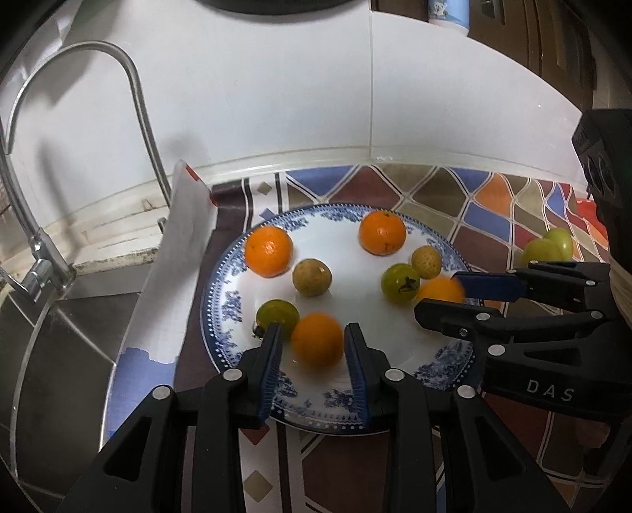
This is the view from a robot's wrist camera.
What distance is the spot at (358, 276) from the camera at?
From where the picture was taken, the spot at (358, 276) is about 8 inches away.

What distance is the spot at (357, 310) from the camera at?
From where the picture was taken, the spot at (357, 310) is about 7 inches away.

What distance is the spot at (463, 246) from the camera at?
From where the picture was taken, the spot at (463, 246) is about 9 inches away.

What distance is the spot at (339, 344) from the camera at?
From where the picture was taken, the spot at (339, 344) is about 4 inches away.

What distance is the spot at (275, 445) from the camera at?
From where the picture was taken, the spot at (275, 445) is about 4 inches away.

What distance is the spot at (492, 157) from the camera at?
From where the picture was taken, the spot at (492, 157) is about 11 inches away.

